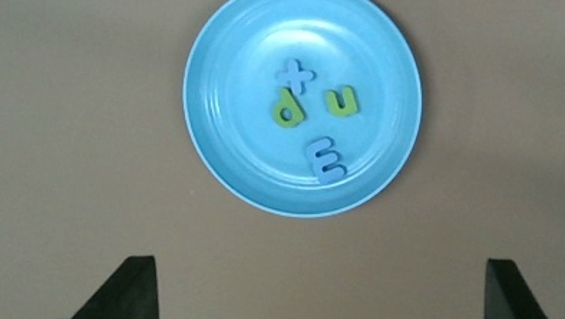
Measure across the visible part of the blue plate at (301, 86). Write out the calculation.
True size ≈ 19.8 cm
Edges: (184, 97), (420, 97)
Size in pixels = 420 − 184 = 236 px
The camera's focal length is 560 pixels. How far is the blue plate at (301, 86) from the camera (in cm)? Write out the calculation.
Distance = focal length × true size ÷ size in pixels = 560 × 19.8 ÷ 236 = 47.0 cm
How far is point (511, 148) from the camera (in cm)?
47.0
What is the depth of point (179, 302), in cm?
52.3
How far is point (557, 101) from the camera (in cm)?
46.0
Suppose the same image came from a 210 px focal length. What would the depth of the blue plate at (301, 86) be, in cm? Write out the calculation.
Distance = focal length × true size ÷ size in pixels = 210 × 19.8 ÷ 236 = 17.6 cm
